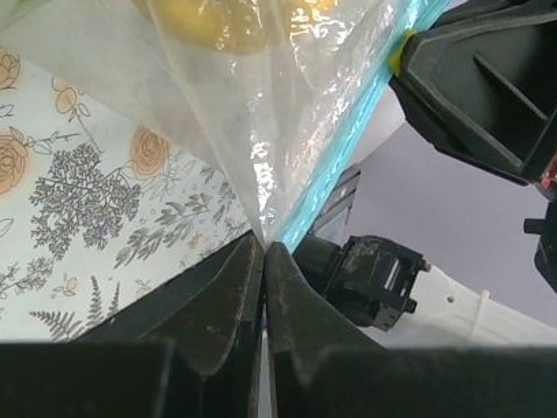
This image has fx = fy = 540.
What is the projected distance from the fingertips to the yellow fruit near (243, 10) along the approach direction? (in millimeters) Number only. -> 36
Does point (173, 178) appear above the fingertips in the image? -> yes
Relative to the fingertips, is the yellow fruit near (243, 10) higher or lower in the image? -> higher
